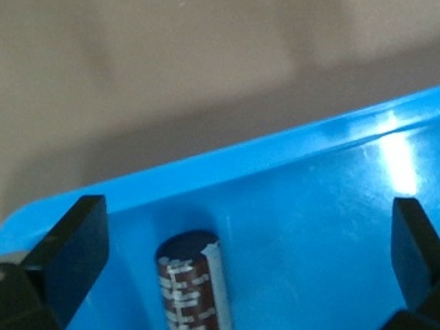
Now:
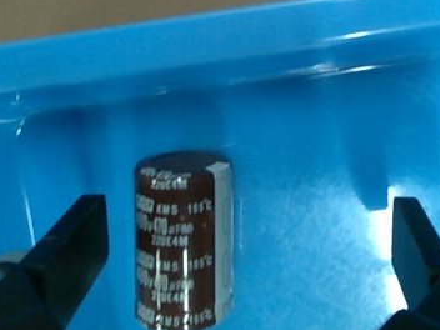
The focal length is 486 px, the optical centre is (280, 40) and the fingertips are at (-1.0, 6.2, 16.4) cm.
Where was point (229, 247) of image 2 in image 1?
[225, 298]
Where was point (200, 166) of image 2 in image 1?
[197, 251]
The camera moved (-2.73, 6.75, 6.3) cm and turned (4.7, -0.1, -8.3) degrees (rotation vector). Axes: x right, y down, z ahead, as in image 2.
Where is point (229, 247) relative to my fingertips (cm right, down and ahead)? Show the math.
In image 1: (225, 298)
Lens distortion: small
With the camera's turn undone = (225, 298) rotated by (-4.7, 0.1, 8.3) degrees = (182, 340)
Disparity in y = 340 - 247 = 93 px
Pixels from centre = 340 - 40 = 300 px
Depth = (focal length × move down - pixels from centre × move ahead) / disparity = (486 × 6.75 - 300 × 6.3) / 93 = (3280.5 - 1890) / 93 = 1390.5 / 93 = 15.0 cm
Right of the camera = (x - centre x) × depth / focal length = (229 - 280) × 15.0 / 486 = -1.6 cm
Down from the camera = (y - centre y) × depth / focal length = (247 - 40) × 15.0 / 486 = 6.4 cm
From the fingertips = (right, down, depth) - fingertips = (-1.6, 6.4, 15.0) - (-1.0, 6.2, 16.4) = (-0.6, 0.2, -1.4) cm
Between the fingers? yes
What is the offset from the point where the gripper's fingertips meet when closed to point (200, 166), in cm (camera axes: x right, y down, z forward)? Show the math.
In image 1: (197, 251)
Lens distortion: small
With the camera's turn undone = (197, 251) rotated by (-4.7, 0.1, 8.3) degrees = (161, 285)
Disparity in y = 285 - 166 = 119 px
Pixels from centre = 285 - 40 = 245 px
Depth = (focal length × move down - pixels from centre × move ahead) / disparity = (486 × 6.75 - 245 × 6.3) / 119 = (3280.5 - 1543.5) / 119 = 1737 / 119 = 14.6 cm
Right of the camera = (x - centre x) × depth / focal length = (200 - 280) × 14.6 / 486 = -2.4 cm
Down from the camera = (y - centre y) × depth / focal length = (166 - 40) × 14.6 / 486 = 3.8 cm
From the fingertips = (right, down, depth) - fingertips = (-2.4, 3.8, 14.6) - (-1.0, 6.2, 16.4) = (-1.4, -2.4, -1.8) cm
Between the fingers? no
